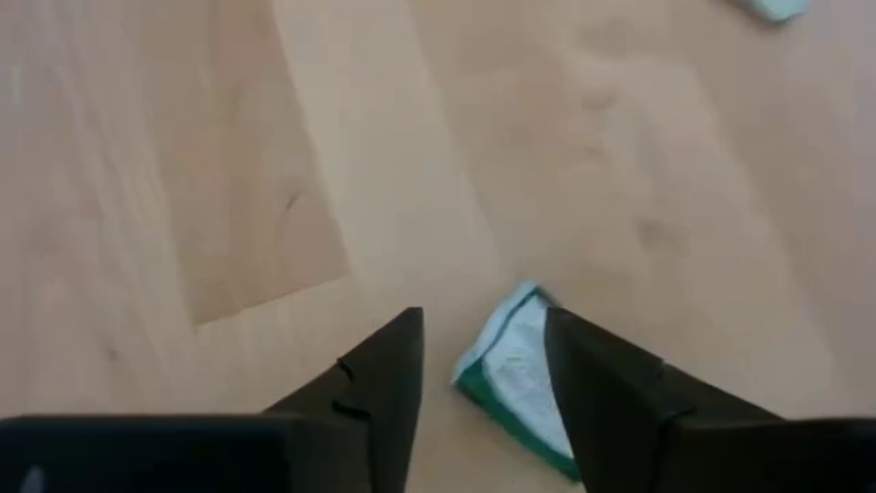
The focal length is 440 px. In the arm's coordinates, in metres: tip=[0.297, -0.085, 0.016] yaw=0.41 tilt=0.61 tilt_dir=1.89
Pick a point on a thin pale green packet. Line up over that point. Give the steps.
Thin pale green packet: at (500, 375)
Going straight down, the gripper lands at: (468, 332)
Gap right in the picture: about 0.010 m
Gap up in the picture: about -0.013 m
Picture right, in the arm's axes = (cos(yaw), sin(yaw)) = (cos(0.41), sin(0.41)) = (0.917, 0.399)
Picture up, in the arm's axes = (-sin(yaw), cos(yaw)) = (-0.399, 0.917)
Move = gap right * picture right + gap up * picture up = 0.010 * (0.917, 0.399) + (-0.013) * (-0.399, 0.917) = (0.014, -0.008) m
New position = tip + move = (0.297, -0.085) + (0.014, -0.008) = (0.311, -0.093) m
Distance to move = sqrt(0.014^2 + (-0.008)^2) = 0.016 m
Already lined up (within 0.02 m)? 0.016 < 0.02, so yes
